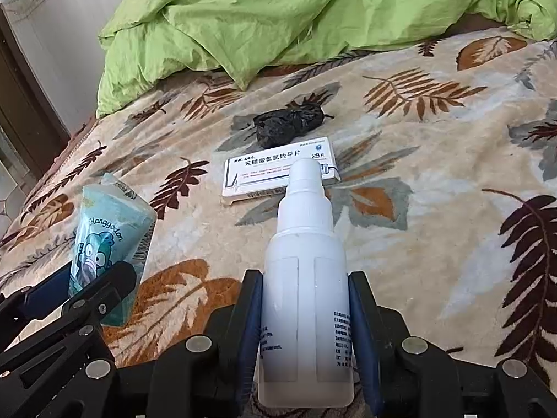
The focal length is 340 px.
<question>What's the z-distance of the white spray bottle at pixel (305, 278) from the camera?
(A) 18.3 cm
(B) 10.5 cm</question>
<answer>B</answer>
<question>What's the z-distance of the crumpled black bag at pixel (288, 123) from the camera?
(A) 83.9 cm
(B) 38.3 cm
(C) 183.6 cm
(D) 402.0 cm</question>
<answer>B</answer>
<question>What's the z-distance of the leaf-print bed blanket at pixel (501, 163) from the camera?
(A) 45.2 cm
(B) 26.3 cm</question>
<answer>B</answer>
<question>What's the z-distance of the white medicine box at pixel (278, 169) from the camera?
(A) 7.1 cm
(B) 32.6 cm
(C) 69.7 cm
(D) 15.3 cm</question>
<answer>B</answer>
